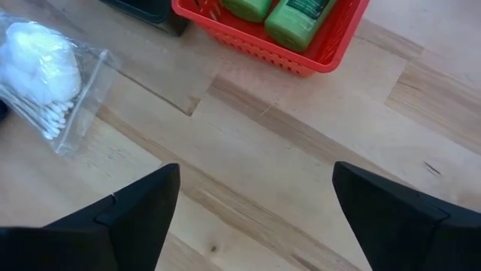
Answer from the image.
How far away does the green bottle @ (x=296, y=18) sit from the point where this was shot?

The green bottle @ (x=296, y=18) lies at roughly 17.7cm from the camera.

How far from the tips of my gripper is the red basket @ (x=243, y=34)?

From the end effector fingertips to the red basket @ (x=243, y=34) it is 9.1cm.

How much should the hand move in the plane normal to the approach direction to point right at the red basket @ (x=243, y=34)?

In the end effector's frame, pointing the fingers straight at the red basket @ (x=243, y=34) calls for a shift of 0.8cm to the left and 6.0cm up.

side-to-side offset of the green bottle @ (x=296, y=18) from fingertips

The horizontal offset in the image from the tool tip to the green bottle @ (x=296, y=18) is 3.1cm to the right.

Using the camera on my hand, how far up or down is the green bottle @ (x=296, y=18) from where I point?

To line the gripper up with the green bottle @ (x=296, y=18) in its own frame, it must move 7.2cm up.

